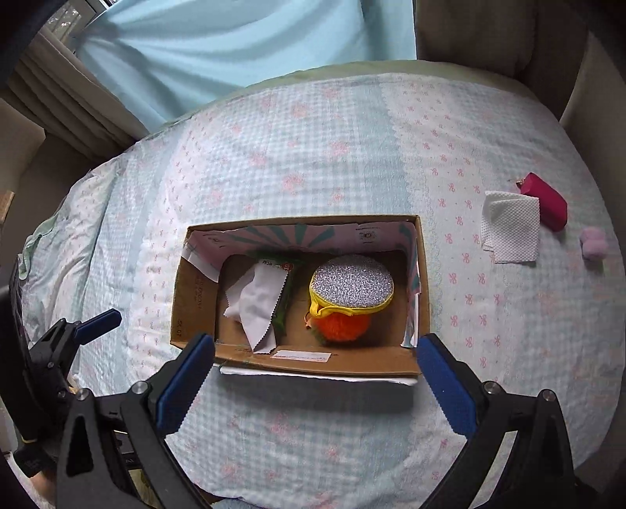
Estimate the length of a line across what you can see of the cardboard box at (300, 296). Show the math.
Physical size: about 17.3 cm
Opposite edges: (300, 217), (300, 373)
Size in pixels = 373 - 217 = 156 px
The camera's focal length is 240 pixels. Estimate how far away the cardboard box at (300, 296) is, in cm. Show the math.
Distance = focal length * physical size / size in pixels = 240 * 17.3 / 156 = 26.6 cm
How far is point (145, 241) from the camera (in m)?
0.493
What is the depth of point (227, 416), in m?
0.324
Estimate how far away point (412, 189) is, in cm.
35.5
